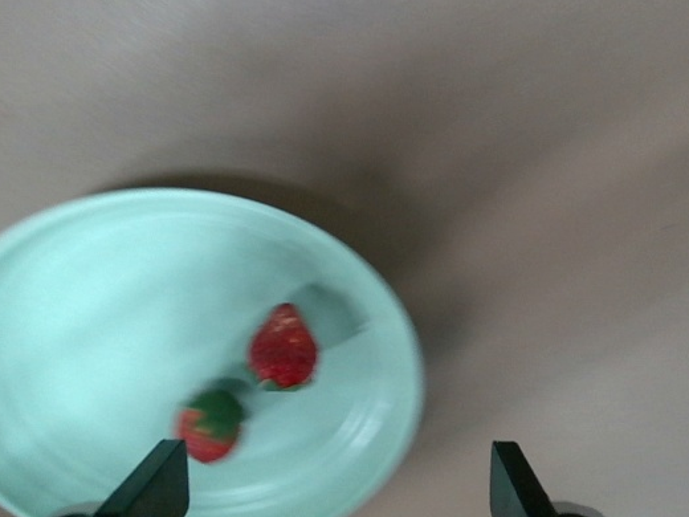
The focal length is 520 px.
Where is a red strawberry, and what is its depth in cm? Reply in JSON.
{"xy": [282, 350], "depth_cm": 20.8}
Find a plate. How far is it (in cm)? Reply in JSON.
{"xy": [114, 301], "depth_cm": 21.6}
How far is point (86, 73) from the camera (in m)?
0.182
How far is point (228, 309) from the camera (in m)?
0.225
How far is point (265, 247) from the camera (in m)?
0.213
